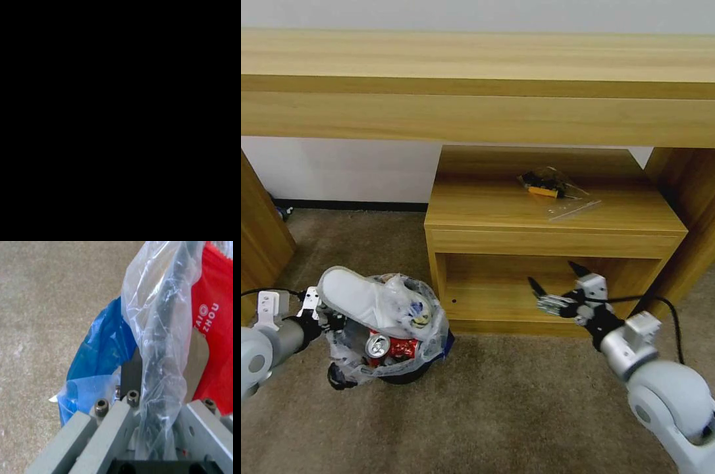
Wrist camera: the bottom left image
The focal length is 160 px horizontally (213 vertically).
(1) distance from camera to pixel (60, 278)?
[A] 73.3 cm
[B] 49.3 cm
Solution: [B]
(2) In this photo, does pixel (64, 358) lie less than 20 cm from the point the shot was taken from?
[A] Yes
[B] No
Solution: [B]
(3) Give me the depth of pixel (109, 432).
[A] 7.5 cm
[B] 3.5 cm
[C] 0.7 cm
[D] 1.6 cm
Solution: [A]
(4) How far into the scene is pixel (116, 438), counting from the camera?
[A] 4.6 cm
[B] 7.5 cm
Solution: [B]
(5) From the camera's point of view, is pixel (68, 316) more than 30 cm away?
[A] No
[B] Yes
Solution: [B]
